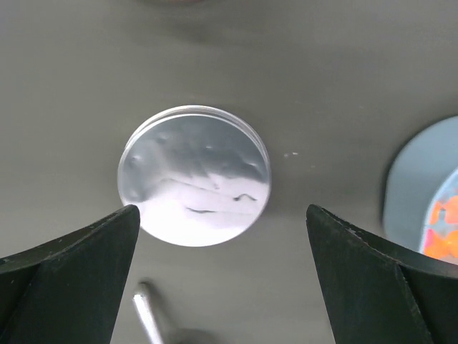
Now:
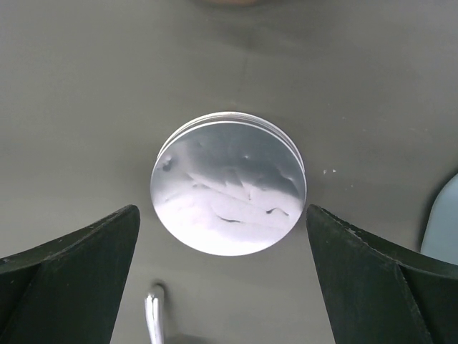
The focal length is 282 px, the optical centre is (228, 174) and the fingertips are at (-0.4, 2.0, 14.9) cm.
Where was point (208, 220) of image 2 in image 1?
[179, 213]
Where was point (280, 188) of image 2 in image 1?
[245, 175]
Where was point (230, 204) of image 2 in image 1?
[198, 195]
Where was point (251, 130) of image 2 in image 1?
[211, 121]
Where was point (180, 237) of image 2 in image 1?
[153, 232]
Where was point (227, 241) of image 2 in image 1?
[200, 231]
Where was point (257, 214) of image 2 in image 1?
[226, 202]
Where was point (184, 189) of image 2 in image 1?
[153, 184]
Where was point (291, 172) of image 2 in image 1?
[253, 158]
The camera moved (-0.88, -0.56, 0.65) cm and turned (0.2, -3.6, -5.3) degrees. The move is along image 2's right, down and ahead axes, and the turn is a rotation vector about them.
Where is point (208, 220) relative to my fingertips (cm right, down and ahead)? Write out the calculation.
Match in image 1: (179, 213)
Lens distortion: small
Without the rotation = (179, 213) rotated by (-0.2, 3.6, 5.3) degrees = (194, 210)
Shift in x = 194 - 208 = -14 px
Pixels from centre = 194 - 228 = -34 px
Depth = (focal length × move right - pixels from centre × move ahead) / shift = (282 × (-0.88) - (-34) × 0.65) / (-14) = (-248.16 - (-22.1)) / (-14) = -226.06 / (-14) = 16.1 cm
Right of the camera = (x - centre x) × depth / focal length = (208 - 228) × 16.1 / 282 = -1.1 cm
Down from the camera = (y - centre y) × depth / focal length = (220 - 174) × 16.1 / 282 = 2.6 cm
From the fingertips = (right, down, depth) - fingertips = (-1.1, 2.6, 16.1) - (-0.4, 2.0, 14.9) = (-0.7, 0.6, 1.2) cm
Between the fingers? maybe
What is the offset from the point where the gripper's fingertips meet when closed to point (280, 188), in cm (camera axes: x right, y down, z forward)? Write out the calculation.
Match in image 1: (245, 175)
Lens distortion: small
Without the rotation = (245, 175) rotated by (-0.2, 3.6, 5.3) degrees = (263, 178)
Shift in x = 263 - 280 = -17 px
Pixels from centre = 263 - 228 = 35 px
Depth = (focal length × move right - pixels from centre × move ahead) / shift = (282 × (-0.88) - 35 × 0.65) / (-17) = (-248.16 - 22.75) / (-17) = -270.91 / (-17) = 15.9 cm
Right of the camera = (x - centre x) × depth / focal length = (280 - 228) × 15.9 / 282 = 2.9 cm
Down from the camera = (y - centre y) × depth / focal length = (188 - 174) × 15.9 / 282 = 0.8 cm
From the fingertips = (right, down, depth) - fingertips = (2.9, 0.8, 15.9) - (-0.4, 2.0, 14.9) = (3.3, -1.2, 1.0) cm
Between the fingers? no
